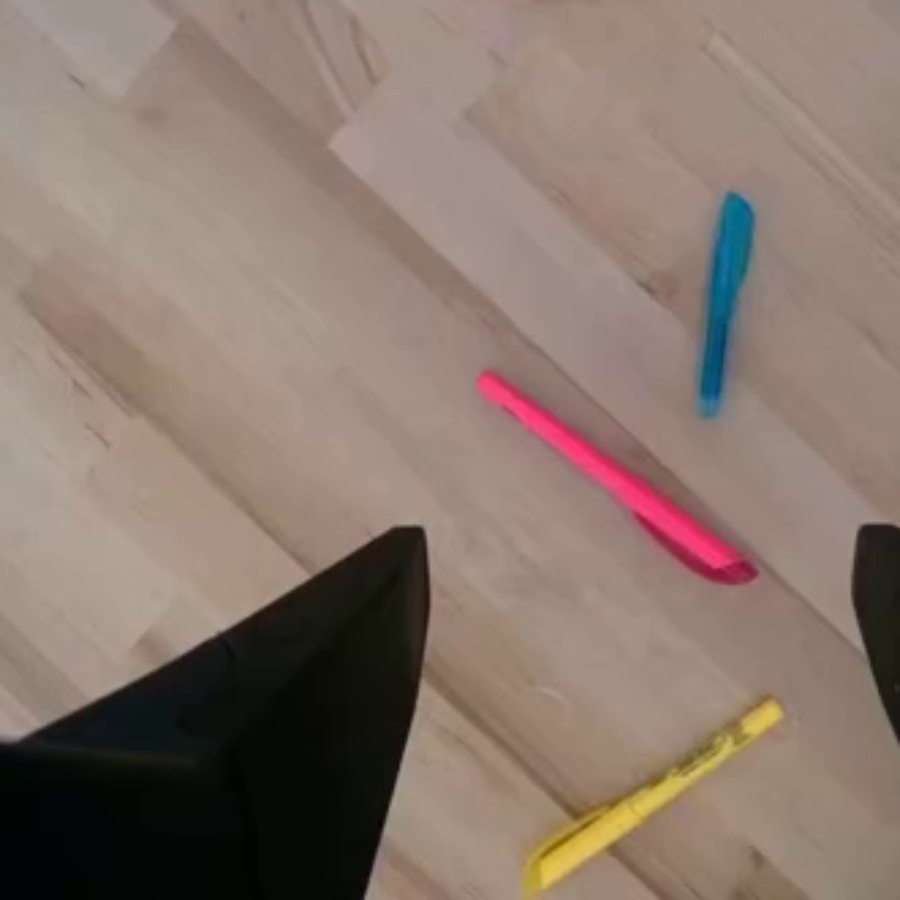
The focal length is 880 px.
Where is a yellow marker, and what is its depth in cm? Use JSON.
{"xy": [651, 792], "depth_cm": 37.2}
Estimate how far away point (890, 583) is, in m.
0.10
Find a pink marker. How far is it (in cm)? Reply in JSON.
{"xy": [618, 482], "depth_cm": 36.2}
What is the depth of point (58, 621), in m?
0.39
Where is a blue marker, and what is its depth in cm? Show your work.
Pixel: (724, 297)
Endpoints: (711, 417), (739, 193)
Size in pixels = √((739 - 711)² + (417 - 193)²) = 226 px
Physical size ≈ 9.1 cm
Distance from the camera = focal length × physical size / size in pixels = 880 × 9.1 / 226 = 35.4 cm
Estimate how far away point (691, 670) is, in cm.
37.3
